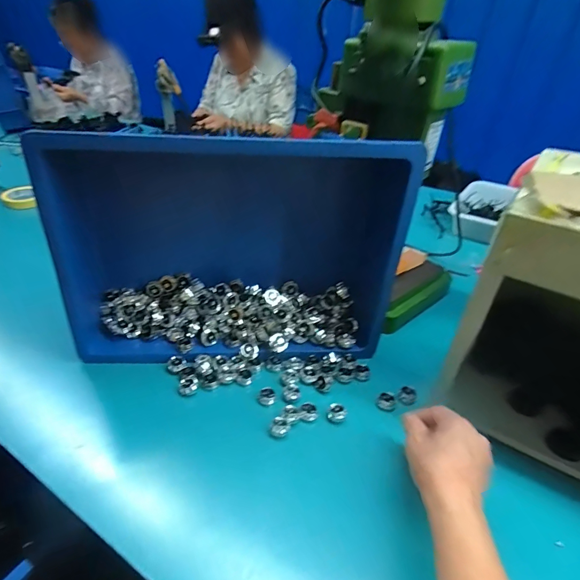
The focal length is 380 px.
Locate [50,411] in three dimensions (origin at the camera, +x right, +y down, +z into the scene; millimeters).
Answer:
(-938, 476, 1384)

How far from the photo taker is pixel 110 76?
2.135 meters

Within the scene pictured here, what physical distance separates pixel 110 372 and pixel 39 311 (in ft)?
1.152

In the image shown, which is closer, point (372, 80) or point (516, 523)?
point (516, 523)

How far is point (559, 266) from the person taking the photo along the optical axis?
15.46 inches

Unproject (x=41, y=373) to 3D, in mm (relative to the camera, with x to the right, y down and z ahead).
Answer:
(-976, 330, 1391)

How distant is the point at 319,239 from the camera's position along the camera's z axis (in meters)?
0.676

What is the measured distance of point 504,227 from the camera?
0.399m

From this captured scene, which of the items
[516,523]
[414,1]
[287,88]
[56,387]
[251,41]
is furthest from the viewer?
[251,41]

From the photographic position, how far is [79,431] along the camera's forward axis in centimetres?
133.2

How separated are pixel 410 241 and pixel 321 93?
42.3 cm

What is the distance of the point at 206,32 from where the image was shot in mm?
1612

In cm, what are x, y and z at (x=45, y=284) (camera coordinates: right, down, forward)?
(-88.0, -1.9, 129.4)

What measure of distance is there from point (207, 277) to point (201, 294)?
0.084 metres

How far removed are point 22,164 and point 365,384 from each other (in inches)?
63.79

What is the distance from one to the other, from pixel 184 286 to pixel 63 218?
0.194 meters

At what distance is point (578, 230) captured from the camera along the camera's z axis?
0.375 meters

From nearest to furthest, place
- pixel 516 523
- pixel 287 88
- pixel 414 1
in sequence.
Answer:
pixel 516 523 → pixel 414 1 → pixel 287 88

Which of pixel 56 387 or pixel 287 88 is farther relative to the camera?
pixel 287 88

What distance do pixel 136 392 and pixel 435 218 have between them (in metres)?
1.125

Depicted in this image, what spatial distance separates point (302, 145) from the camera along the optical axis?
44.9 cm

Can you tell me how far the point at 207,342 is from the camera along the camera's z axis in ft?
1.868

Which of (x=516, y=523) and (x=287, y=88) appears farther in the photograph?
(x=287, y=88)
